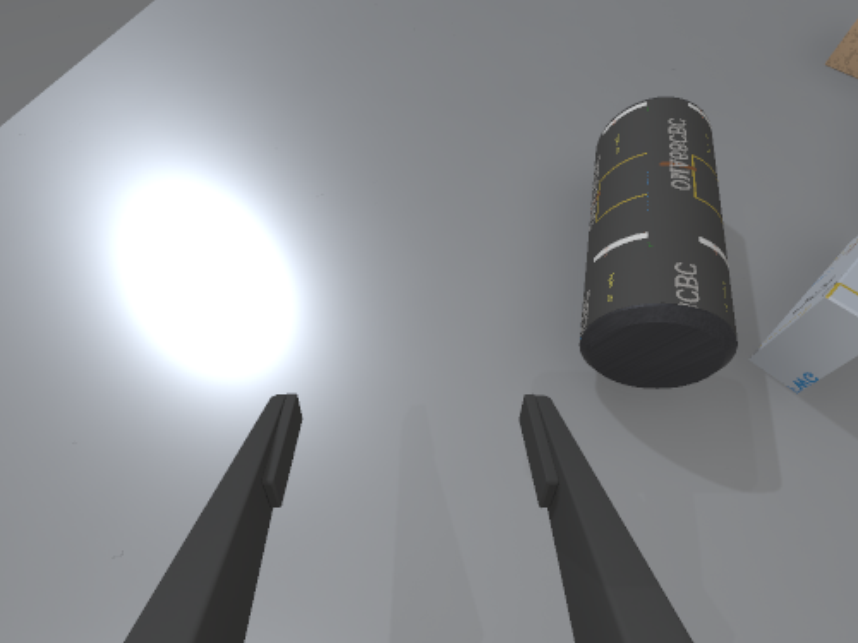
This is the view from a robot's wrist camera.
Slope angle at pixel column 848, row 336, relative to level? About 90 deg.
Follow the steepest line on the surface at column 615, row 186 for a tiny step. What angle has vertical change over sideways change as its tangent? About 57 deg.
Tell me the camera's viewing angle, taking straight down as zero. About 35 deg.
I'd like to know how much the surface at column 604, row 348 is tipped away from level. About 90 deg.
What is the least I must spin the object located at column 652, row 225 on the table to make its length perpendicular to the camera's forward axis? About 77 deg.
